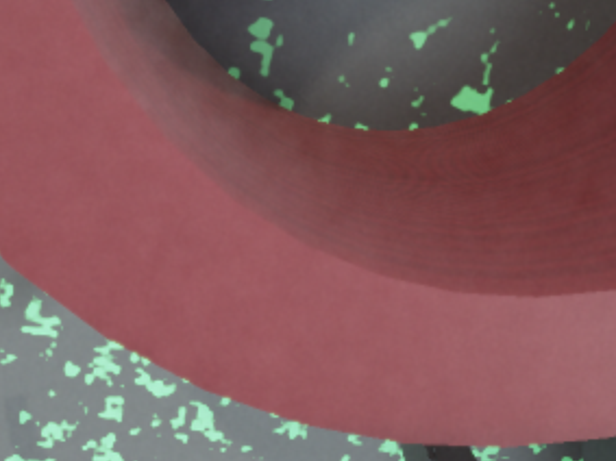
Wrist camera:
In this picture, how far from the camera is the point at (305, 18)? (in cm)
8.8 cm
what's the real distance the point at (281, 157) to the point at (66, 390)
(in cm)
6.8 cm
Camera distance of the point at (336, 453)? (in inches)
4.8 in
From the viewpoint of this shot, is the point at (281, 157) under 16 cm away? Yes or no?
yes
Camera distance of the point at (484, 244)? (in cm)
6.1 cm
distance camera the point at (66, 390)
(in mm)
109 mm
